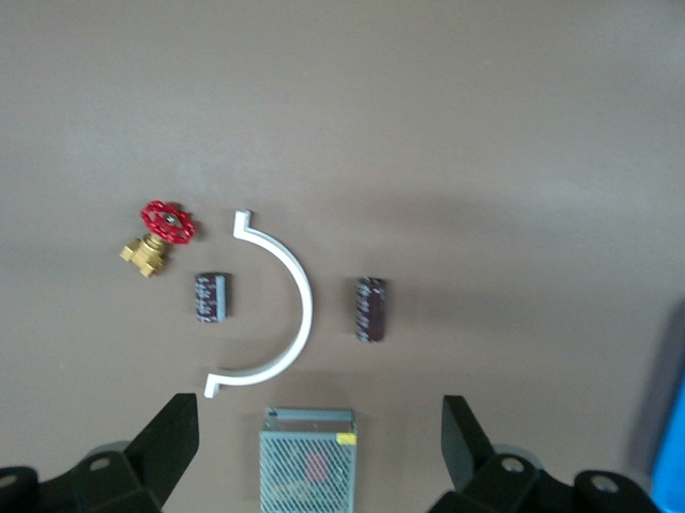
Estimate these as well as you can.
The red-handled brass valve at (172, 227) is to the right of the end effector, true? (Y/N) N
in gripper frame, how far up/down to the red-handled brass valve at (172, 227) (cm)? up: 7.4
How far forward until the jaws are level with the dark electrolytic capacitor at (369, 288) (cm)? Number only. 25.1
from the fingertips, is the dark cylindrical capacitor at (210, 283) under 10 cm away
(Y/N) N
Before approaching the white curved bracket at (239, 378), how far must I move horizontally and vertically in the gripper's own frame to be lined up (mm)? left: 101, then down: 83
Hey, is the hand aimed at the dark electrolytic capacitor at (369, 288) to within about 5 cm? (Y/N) Y
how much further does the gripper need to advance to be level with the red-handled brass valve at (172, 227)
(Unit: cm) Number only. 22.7
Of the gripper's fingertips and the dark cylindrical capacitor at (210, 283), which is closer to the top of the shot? the dark cylindrical capacitor at (210, 283)
